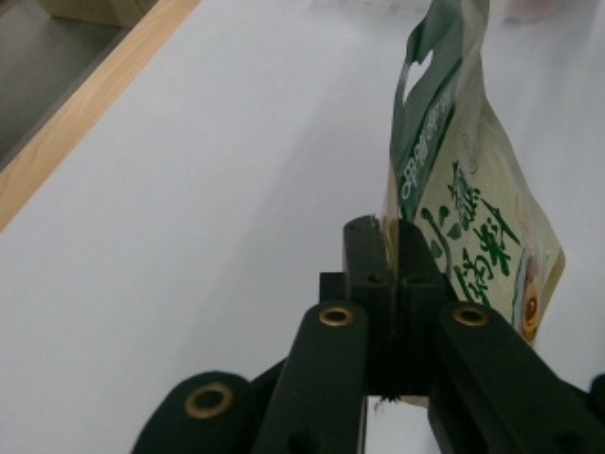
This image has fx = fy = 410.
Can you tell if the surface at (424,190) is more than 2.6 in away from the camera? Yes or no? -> yes
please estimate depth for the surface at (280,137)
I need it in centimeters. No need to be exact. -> Somewhere near 32 cm.
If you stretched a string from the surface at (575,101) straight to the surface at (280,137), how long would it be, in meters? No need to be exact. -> Close to 0.21 m.
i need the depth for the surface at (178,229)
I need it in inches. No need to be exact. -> Estimated at 12 in.
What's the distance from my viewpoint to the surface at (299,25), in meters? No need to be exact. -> The camera is 0.38 m from the surface at (299,25).
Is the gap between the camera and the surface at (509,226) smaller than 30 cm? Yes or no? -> yes
